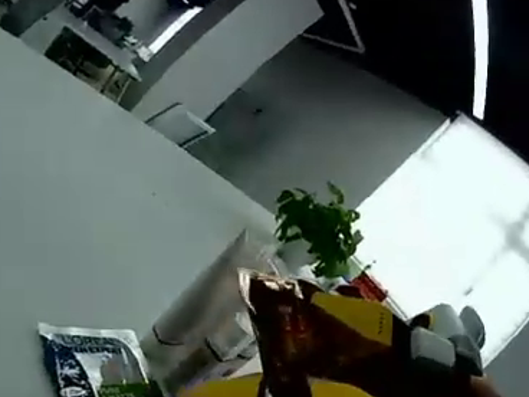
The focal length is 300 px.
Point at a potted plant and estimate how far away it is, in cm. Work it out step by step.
Location: (324, 225)
Edges: (313, 196), (324, 276)
Span in the image = sqrt((324 - 313)^2 + (276 - 196)^2) = 81 px
Actual span: about 31.2 cm
Distance = focal length * actual span / span in the image = 300 * 31.2 / 81 = 115.6 cm
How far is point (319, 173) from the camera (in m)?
2.930
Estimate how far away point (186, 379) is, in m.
0.270
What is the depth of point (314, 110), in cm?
314.3
